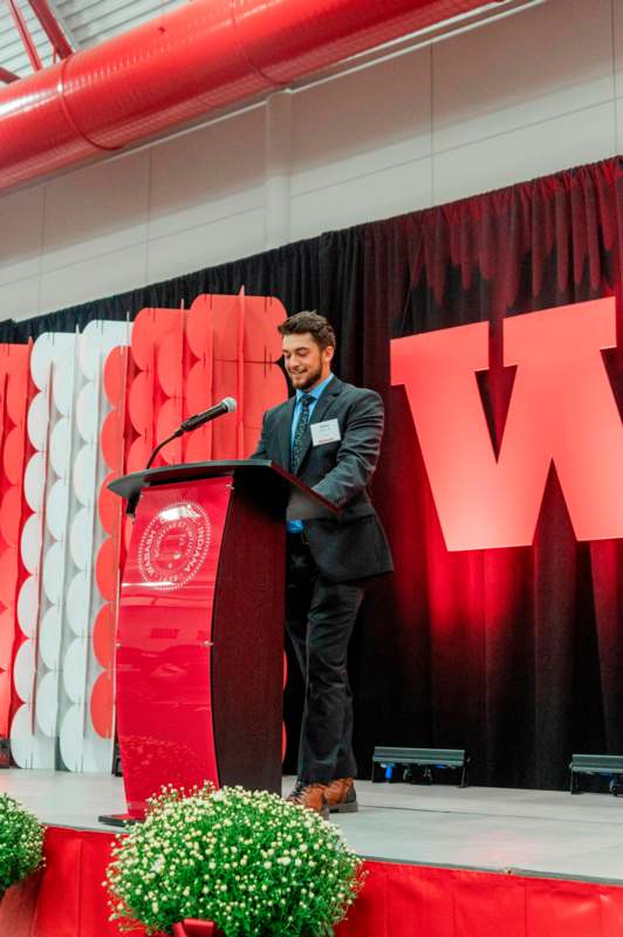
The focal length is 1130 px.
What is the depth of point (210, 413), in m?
2.63
